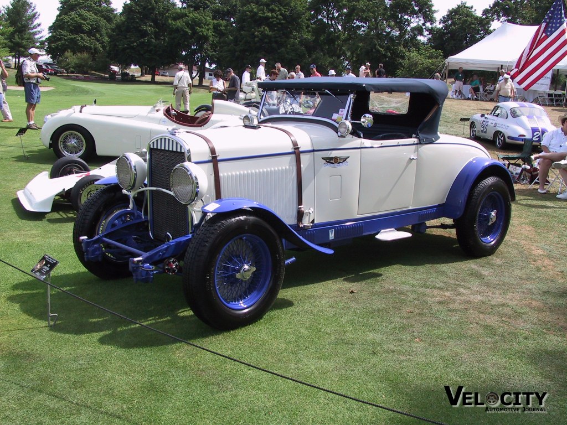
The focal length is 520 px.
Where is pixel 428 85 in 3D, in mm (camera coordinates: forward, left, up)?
(5641, -1556, 1366)

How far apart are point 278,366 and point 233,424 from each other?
71cm

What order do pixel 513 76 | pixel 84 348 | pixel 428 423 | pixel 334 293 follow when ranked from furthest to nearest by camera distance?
pixel 513 76
pixel 334 293
pixel 84 348
pixel 428 423

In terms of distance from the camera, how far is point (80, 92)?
28953 millimetres

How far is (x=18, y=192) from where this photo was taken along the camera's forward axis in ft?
24.7

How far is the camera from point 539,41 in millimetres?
16000

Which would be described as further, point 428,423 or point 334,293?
point 334,293

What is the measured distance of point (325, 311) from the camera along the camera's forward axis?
459cm

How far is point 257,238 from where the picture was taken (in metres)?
4.21

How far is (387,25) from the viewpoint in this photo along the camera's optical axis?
47.1m

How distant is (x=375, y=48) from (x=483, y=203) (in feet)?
140

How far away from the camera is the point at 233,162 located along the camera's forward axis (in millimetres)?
4438

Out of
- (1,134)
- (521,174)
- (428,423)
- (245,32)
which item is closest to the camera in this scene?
(428,423)

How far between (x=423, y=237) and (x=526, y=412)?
3921 mm

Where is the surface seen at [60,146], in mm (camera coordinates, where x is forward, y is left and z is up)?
(10242, 4350, 1281)

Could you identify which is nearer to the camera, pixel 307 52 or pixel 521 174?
pixel 521 174

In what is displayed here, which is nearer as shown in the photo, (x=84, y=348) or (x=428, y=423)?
(x=428, y=423)

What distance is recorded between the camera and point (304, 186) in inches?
192

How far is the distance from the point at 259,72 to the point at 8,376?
60.7 ft

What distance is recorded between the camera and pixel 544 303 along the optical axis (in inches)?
193

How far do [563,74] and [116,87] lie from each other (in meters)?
29.1

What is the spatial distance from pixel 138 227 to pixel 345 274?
217 cm

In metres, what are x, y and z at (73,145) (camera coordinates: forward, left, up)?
(10.29, 4.11, 1.31)
